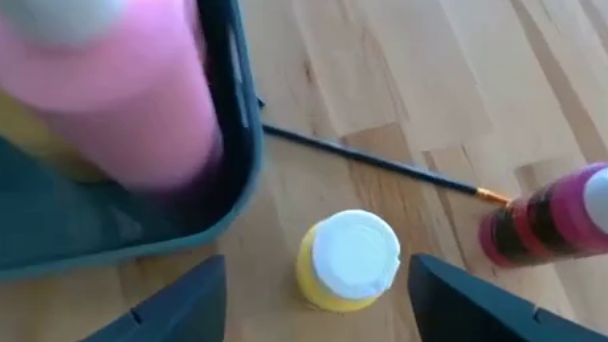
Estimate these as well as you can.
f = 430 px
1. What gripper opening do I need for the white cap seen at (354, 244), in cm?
2.5
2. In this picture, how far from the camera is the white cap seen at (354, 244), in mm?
126
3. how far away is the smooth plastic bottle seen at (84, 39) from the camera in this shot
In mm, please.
90
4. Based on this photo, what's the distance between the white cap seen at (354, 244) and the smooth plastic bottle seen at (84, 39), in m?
0.086
